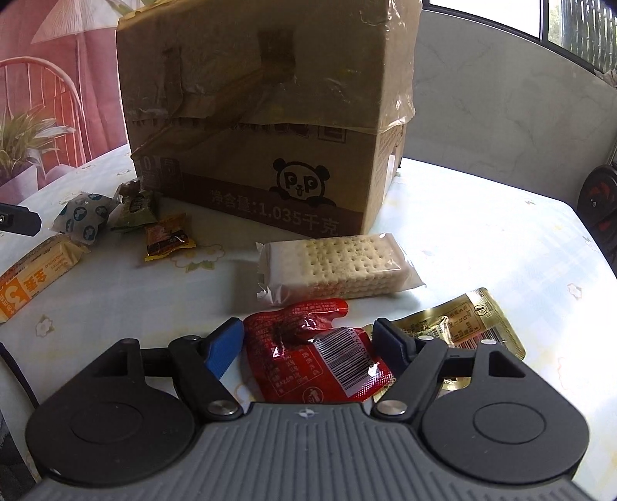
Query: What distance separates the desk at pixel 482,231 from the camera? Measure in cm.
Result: 25.4 cm.
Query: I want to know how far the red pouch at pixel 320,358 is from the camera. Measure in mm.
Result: 116 mm.
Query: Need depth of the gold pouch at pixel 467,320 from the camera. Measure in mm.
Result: 146 mm.
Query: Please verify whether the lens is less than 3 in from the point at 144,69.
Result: No.
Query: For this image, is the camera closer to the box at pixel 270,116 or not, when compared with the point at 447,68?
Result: Yes.
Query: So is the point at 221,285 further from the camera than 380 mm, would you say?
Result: No.
